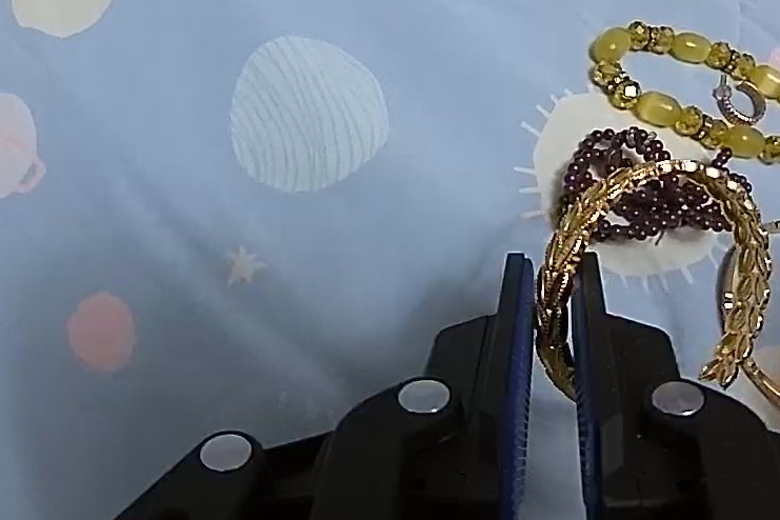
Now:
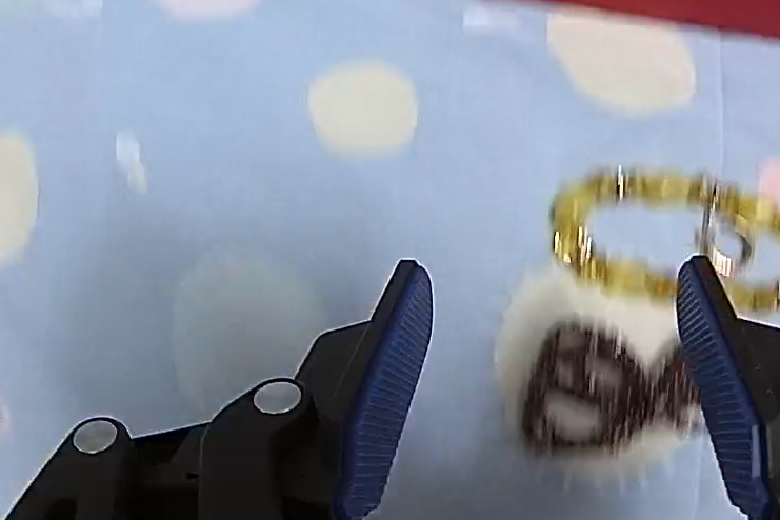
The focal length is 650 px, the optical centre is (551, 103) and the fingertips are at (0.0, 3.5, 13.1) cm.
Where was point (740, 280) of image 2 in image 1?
[752, 131]
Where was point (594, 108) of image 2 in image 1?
out of view
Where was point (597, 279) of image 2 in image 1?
[628, 104]
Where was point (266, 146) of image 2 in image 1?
out of view
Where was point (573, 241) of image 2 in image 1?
[608, 73]
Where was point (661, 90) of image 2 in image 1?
out of view
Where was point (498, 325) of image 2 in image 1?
[539, 128]
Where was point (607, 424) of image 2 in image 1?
[636, 225]
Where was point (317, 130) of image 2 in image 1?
out of view
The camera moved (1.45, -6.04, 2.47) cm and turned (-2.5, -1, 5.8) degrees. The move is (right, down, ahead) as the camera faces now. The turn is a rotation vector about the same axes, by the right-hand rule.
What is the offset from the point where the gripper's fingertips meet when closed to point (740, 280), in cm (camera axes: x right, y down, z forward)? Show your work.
Match in image 1: (752, 131)
Lens distortion: small
With the camera's turn undone = (752, 131) rotated by (2.5, 1, -5.8) degrees = (765, 82)
Shift in y = 82 - 280 = -198 px
Pixels from centre = 82 - 103 = -21 px
Depth = (focal length * move down - pixels from centre * move ahead) / shift = (650 * (-6.04) - (-21) * 2.47) / (-198) = (-3926 - (-51.87)) / (-198) = -3874.13 / (-198) = 19.6 cm
Right of the camera ≈ 6.1 cm
Down from the camera ≈ 5.7 cm
Offset = (right, down, depth) - fingertips = (6.1, 5.7, 19.6) - (0.0, 3.5, 13.1) = (6.1, 2.2, 6.5) cm
If I closed now, would that point be between the fingertips? no
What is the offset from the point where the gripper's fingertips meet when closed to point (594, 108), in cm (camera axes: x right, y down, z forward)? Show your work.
Match in image 1: out of view, so can't triangulate
Depth ≈ 20.8 cm
Right of the camera = (x - centre x) * depth / focal length = (594 - 551) * 20.8 / 650 = 1.4 cm
Down from the camera = (y - centre y) * depth / focal length = (108 - 103) * 20.8 / 650 = 0.2 cm
Offset = (right, down, depth) - fingertips = (1.4, 0.2, 20.8) - (0.0, 3.5, 13.1) = (1.4, -3.3, 7.7) cm
If I closed now, would that point be between the fingertips? no
